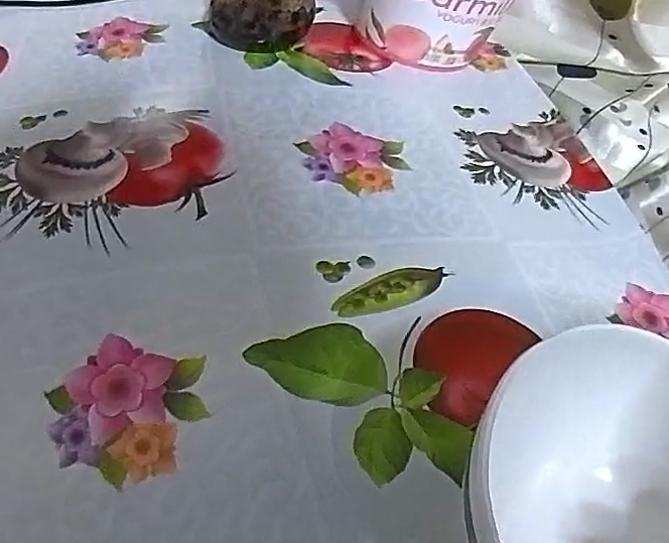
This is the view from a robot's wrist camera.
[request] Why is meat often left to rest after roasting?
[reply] Resting lets the juices settle, so less is lost when the meat is cut.
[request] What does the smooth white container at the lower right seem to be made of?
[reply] Plastic, by the look of it
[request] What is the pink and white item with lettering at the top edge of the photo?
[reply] A yogurt tub
[request] Pick the farther one: the spot at pixel (257,490) or the spot at pixel (222,204). Answer in a sentence.
[reply] Looking at the spot at pixel (257,490) and the spot at pixel (222,204), the one further back is the spot at pixel (222,204).
[request] Which is the closer of the two, the spot at pixel (379,534) or the flowered tablecloth at pixel (52,283)? Answer in a sentence.
[reply] Of the spot at pixel (379,534) and the flowered tablecloth at pixel (52,283), the lower depth value goes to the spot at pixel (379,534).
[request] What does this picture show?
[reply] A table covered with a pale cloth printed with flowers and vegetables, with a white bowl-like container at the lower right and a pink and white tub and a dark object at the top.
